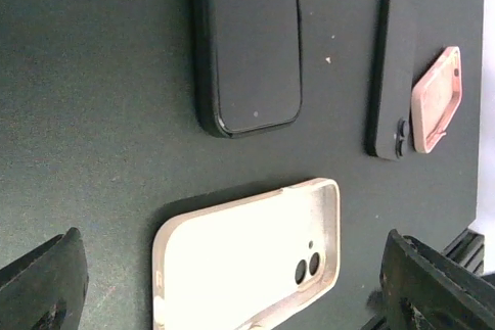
**Tell me whether the jaws would still fall short of the pink case at pixel column 438, row 90 once pushed 860 millimeters along their axis.**
No

**Is the black phone case at pixel column 208, row 114 on the gripper's right or left side? Reply in plain English.**
The black phone case at pixel column 208, row 114? left.

**Need the left-right offset of the pink case at pixel column 438, row 90 wrt the fingertips. Reply in plain English.**
230 millimeters to the right, approximately.

